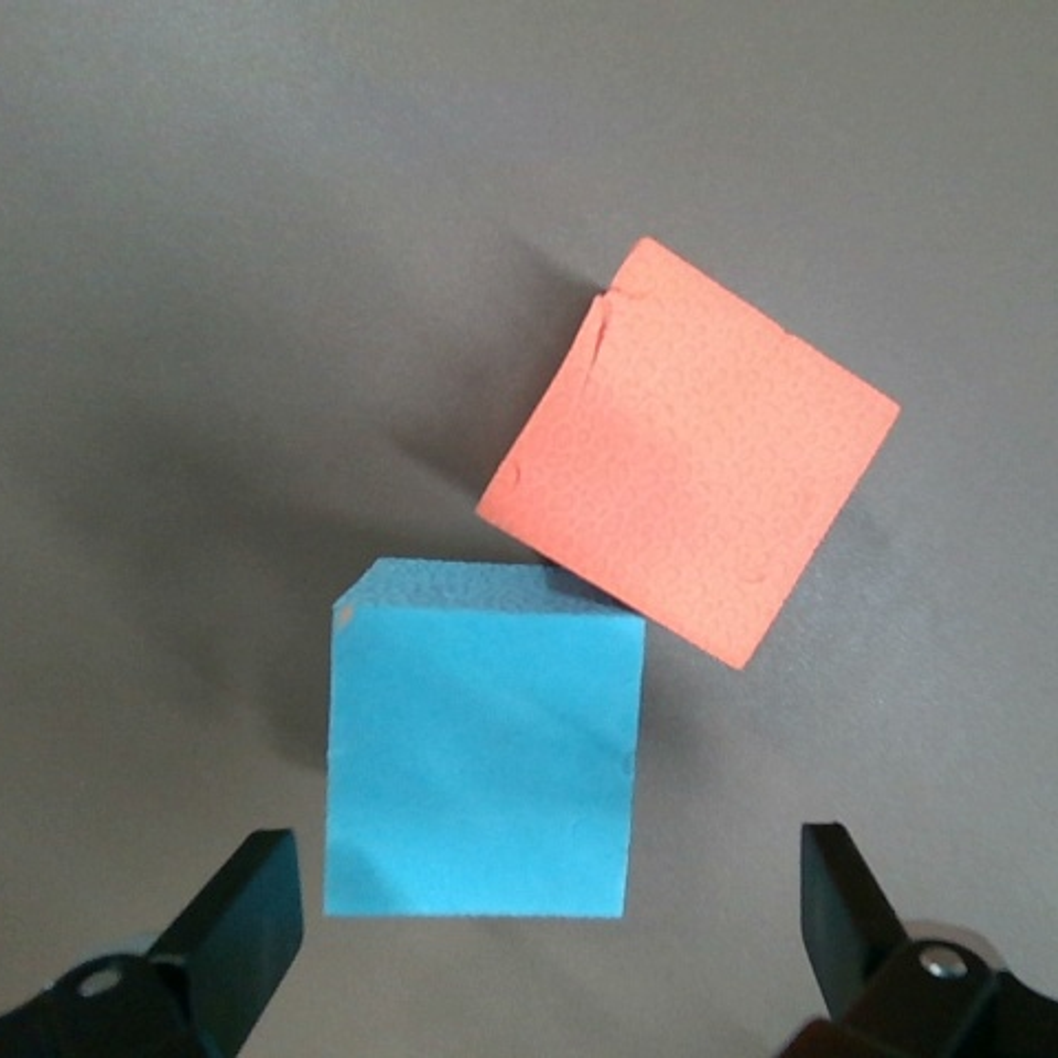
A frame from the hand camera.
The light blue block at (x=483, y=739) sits 6.4 inches from the camera.
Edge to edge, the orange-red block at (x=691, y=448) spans 2.3 inches.
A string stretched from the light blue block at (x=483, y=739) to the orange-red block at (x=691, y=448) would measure 2.6 inches.
